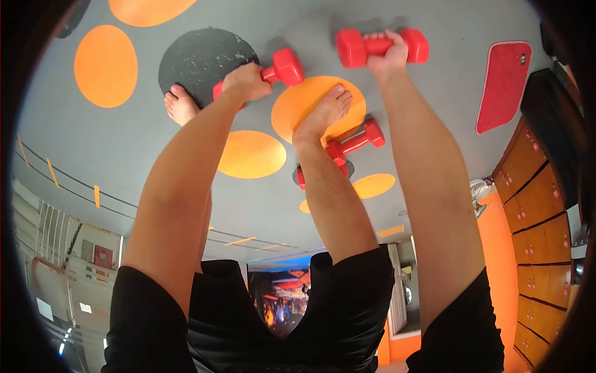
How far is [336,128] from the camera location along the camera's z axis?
0.65m

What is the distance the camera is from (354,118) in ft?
2.01

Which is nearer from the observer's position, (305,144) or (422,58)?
(422,58)

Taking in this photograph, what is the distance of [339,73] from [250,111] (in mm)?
277

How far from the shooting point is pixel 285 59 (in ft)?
1.01

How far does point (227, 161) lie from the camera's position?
704 millimetres

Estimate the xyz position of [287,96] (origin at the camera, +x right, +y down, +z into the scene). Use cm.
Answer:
(-4.1, -25.2, 47.6)

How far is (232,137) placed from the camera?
67.8 centimetres

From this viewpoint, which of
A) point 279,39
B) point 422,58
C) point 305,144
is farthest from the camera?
point 305,144

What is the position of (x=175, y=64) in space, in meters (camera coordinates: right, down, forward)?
(-0.316, -0.310, 0.317)

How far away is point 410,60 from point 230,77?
39.5 cm

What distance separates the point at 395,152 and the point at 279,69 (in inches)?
10.49

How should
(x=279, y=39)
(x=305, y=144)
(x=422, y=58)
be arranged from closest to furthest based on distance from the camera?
(x=422, y=58) < (x=279, y=39) < (x=305, y=144)

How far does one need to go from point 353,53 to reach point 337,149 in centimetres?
38.1

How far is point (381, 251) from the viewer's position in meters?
0.33

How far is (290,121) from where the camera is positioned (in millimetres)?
572

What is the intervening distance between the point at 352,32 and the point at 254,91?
0.752 feet

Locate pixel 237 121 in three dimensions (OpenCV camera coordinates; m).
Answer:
(-0.208, -0.215, 0.557)

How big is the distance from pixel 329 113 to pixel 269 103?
0.17 metres

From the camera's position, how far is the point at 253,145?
0.72 metres

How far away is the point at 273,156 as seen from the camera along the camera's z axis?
0.76 meters

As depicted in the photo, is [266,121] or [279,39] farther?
[266,121]
